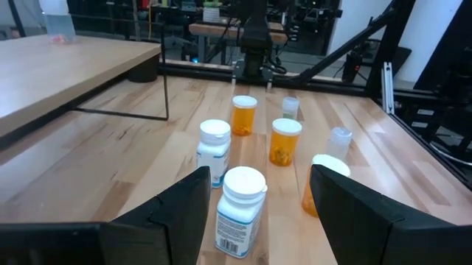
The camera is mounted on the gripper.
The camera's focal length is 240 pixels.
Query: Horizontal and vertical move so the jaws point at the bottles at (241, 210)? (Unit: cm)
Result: left: 0.8 centimetres, down: 8.3 centimetres
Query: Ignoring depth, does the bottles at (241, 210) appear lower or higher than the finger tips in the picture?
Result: lower
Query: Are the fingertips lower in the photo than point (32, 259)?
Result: no
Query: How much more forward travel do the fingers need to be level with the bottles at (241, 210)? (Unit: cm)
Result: 8.3 centimetres
